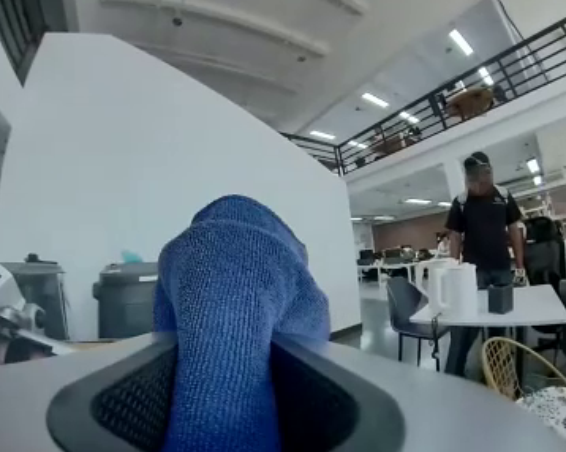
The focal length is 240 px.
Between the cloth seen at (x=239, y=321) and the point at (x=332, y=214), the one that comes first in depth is the cloth seen at (x=239, y=321).
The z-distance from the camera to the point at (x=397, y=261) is 24.9 ft.
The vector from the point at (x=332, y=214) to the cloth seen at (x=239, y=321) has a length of 10.3 ft.
